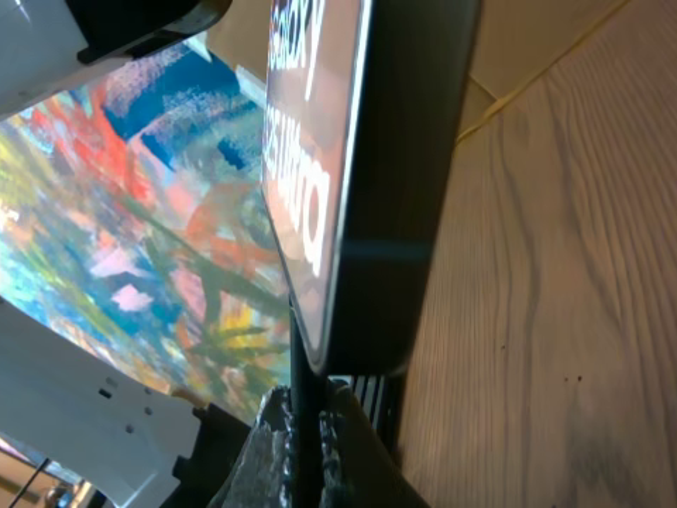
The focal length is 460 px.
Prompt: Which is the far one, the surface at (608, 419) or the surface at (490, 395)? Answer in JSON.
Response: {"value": "surface at (490, 395)"}

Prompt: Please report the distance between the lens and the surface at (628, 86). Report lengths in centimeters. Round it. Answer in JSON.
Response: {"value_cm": 44}

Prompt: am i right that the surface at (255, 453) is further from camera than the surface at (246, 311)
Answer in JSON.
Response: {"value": false}

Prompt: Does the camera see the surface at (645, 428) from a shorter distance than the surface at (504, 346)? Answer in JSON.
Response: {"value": true}

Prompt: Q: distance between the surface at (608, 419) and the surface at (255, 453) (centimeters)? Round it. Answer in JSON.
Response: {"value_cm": 27}

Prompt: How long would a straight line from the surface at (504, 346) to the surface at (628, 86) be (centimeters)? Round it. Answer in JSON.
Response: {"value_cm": 27}

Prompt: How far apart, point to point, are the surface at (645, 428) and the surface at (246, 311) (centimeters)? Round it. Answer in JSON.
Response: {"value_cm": 95}

